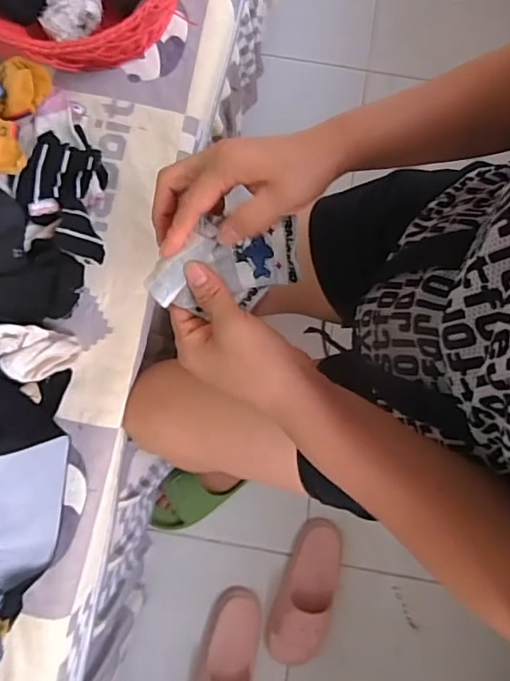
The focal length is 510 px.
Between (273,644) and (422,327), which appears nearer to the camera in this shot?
(422,327)

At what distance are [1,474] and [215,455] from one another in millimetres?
211

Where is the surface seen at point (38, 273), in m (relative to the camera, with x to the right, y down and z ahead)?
(-0.232, -0.082, 0.552)

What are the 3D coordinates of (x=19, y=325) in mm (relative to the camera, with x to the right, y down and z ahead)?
(-246, -29, 553)

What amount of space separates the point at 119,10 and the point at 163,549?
35.13 inches

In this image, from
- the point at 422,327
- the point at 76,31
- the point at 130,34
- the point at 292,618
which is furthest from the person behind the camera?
the point at 292,618

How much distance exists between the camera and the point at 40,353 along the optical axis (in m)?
0.563

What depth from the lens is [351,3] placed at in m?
1.022

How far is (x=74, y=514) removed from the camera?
2.007 feet

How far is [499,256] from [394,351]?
0.159m

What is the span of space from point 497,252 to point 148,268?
16.45 inches

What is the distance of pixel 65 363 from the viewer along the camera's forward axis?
1.914ft

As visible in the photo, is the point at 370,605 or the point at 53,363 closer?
the point at 53,363

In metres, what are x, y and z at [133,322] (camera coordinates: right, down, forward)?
(-0.143, -0.035, 0.615)

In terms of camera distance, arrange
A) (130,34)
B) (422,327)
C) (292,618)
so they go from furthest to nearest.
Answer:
(292,618) > (130,34) > (422,327)

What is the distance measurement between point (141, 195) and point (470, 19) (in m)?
0.961

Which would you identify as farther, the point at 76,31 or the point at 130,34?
the point at 76,31

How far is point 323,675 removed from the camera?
41.01 inches

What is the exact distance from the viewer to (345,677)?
1.046 metres

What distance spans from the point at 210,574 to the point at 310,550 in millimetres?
184

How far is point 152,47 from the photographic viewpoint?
593 mm

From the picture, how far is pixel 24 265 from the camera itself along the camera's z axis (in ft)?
1.772

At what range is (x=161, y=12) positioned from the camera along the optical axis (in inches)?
20.07
